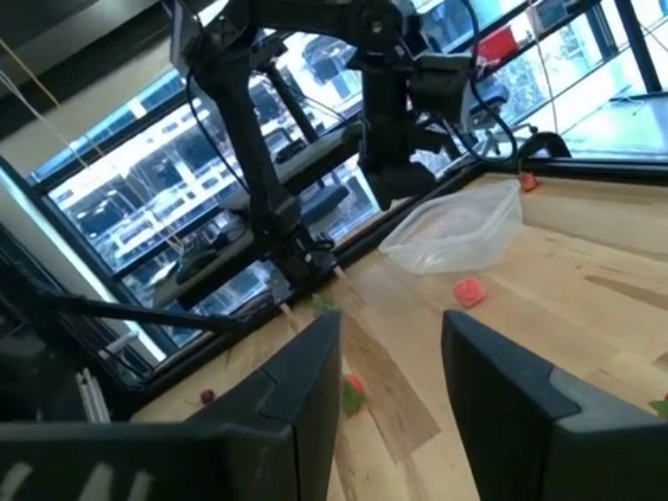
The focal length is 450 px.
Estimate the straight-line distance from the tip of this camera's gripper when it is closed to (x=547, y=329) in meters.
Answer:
0.31

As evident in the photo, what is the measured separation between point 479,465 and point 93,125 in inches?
149.94

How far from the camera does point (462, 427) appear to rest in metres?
0.09

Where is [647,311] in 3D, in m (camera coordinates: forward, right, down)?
(0.325, 0.235, 0.045)

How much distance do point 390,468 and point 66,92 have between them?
370.7 centimetres

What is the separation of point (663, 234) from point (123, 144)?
3609 millimetres

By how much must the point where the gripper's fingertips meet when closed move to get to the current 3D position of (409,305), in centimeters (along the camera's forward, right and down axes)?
(43.3, 7.6, 4.7)

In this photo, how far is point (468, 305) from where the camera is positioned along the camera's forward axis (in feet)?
1.53

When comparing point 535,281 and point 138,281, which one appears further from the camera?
point 138,281

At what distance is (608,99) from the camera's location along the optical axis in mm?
3170

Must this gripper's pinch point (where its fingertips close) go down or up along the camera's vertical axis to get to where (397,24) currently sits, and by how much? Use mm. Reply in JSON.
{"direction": "up", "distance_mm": 277}

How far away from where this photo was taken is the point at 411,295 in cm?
56.0

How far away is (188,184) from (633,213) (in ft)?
11.22

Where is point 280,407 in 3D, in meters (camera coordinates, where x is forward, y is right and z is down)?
(0.062, -0.007, 0.022)

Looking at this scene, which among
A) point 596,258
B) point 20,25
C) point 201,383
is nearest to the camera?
point 596,258

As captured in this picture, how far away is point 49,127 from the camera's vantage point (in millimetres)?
3274

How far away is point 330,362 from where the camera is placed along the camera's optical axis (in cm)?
8.3

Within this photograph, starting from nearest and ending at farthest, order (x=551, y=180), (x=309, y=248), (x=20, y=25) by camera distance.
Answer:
(x=551, y=180)
(x=309, y=248)
(x=20, y=25)

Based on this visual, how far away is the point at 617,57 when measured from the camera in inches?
129.28

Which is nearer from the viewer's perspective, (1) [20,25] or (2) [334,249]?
(2) [334,249]

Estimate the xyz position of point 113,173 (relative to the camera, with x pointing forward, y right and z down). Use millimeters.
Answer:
(3423, -1635, -574)

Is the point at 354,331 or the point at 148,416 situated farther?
the point at 148,416

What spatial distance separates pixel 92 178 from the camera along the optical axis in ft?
11.19

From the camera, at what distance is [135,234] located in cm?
354.1

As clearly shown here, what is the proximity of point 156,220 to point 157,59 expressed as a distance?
46.26 inches

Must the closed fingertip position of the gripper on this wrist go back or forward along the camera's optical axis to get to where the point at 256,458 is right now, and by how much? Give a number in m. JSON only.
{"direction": "back", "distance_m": 0.065}

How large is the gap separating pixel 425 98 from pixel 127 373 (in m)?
0.68
